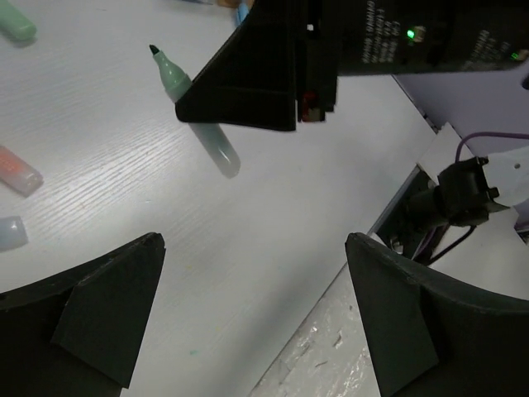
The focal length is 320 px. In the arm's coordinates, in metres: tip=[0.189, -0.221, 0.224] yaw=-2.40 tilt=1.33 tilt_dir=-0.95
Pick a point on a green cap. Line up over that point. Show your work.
Green cap: pixel (15, 24)
Spot straight below the gripper: (163, 296)
Error right in the picture ≈ -0.183 m
Error up in the picture ≈ 0.252 m
Picture right, in the arm's axes = (cos(yaw), sin(yaw)) = (cos(-2.40), sin(-2.40)) = (-0.737, -0.675)
Picture up, in the arm's axes = (-sin(yaw), cos(yaw)) = (0.675, -0.737)
Move = error right × picture right + error up × picture up = -0.183 × (-0.737, -0.675) + 0.252 × (0.675, -0.737) = (0.305, -0.062) m
Goal = tip + move = (0.189, -0.221) + (0.305, -0.062) = (0.494, -0.283) m
Distance to move = √(0.305² + (-0.062)²) = 0.311 m
Lined up before the move (within 0.02 m)? 0.311 ≥ 0.02, so no
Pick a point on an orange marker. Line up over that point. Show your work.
Orange marker: pixel (17, 173)
Spot straight below the gripper: (163, 296)
Error right in the picture ≈ -0.144 m
Error up in the picture ≈ 0.096 m
Picture right, in the arm's axes = (cos(yaw), sin(yaw)) = (cos(-2.40), sin(-2.40)) = (-0.737, -0.675)
Picture up, in the arm's axes = (-sin(yaw), cos(yaw)) = (0.675, -0.737)
Move = error right × picture right + error up × picture up = -0.144 × (-0.737, -0.675) + 0.096 × (0.675, -0.737) = (0.171, 0.026) m
Goal = tip + move = (0.189, -0.221) + (0.171, 0.026) = (0.360, -0.195) m
Distance to move = √(0.171² + 0.026²) = 0.173 m
Lined up before the move (within 0.02 m)? 0.173 ≥ 0.02, so no
